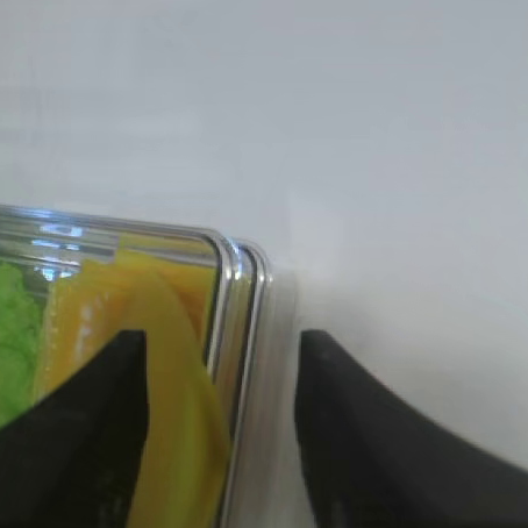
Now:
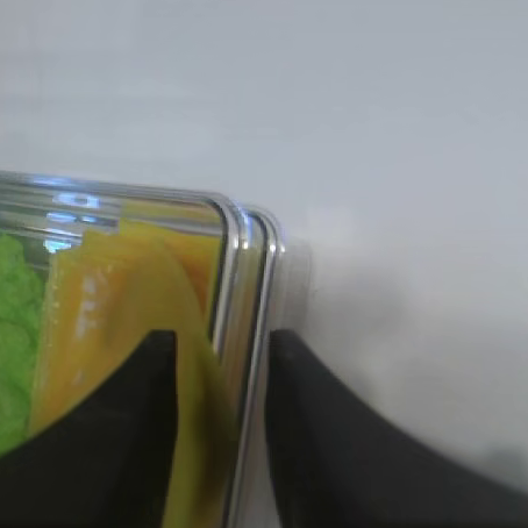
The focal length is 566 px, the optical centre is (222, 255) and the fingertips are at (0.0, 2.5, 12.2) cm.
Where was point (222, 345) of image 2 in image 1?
[216, 370]
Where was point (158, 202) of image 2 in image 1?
[153, 236]
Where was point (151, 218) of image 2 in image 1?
[147, 249]
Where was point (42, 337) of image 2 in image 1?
[40, 362]
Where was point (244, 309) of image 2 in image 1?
[236, 336]
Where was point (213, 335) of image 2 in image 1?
[207, 360]
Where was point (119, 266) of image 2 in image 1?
[115, 294]
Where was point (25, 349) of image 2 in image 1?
[22, 373]
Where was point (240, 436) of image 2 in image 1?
[231, 453]
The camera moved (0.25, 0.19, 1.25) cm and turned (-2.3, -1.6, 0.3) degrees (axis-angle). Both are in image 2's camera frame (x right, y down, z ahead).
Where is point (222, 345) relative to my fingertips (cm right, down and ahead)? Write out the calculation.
Match in image 1: (216, 370)
Lens distortion: small
Corrected for the turn = (216, 370) rotated by (2.3, 1.6, -0.3) degrees = (232, 347)
Shift in x = 232 - 222 = 10 px
Pixels from centre = 232 - 222 = 10 px
Depth = (focal length * move right - pixels from centre * move ahead) / shift = (566 * 0.25 - 10 * 1.25) / 10 = (141.5 - 12.5) / 10 = 129 / 10 = 12.9 cm
Right of the camera = (x - centre x) * depth / focal length = (222 - 222) * 12.9 / 566 = 0.0 cm
Down from the camera = (y - centre y) * depth / focal length = (345 - 255) * 12.9 / 566 = 2.1 cm
From the fingertips = (right, down, depth) - fingertips = (0.0, 2.1, 12.9) - (0.0, 2.5, 12.2) = (0.0, -0.4, 0.7) cm
Between the fingers? maybe
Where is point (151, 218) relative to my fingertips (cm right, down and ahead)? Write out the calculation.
Match in image 1: (147, 249)
Lens distortion: small
Corrected for the turn = (147, 249) rotated by (2.3, 1.6, -0.3) degrees = (163, 227)
Shift in x = 163 - 151 = 12 px
Pixels from centre = 163 - 222 = -59 px
Depth = (focal length * move right - pixels from centre * move ahead) / shift = (566 * 0.25 - (-59) * 1.25) / 12 = (141.5 - (-73.75)) / 12 = 215.25 / 12 = 17.9 cm
Right of the camera = (x - centre x) * depth / focal length = (151 - 222) * 17.9 / 566 = -2.2 cm
Down from the camera = (y - centre y) * depth / focal length = (218 - 255) * 17.9 / 566 = -1.2 cm
From the fingertips = (right, down, depth) - fingertips = (-2.2, -1.2, 17.9) - (0.0, 2.5, 12.2) = (-2.2, -3.7, 5.7) cm
Between the fingers? no
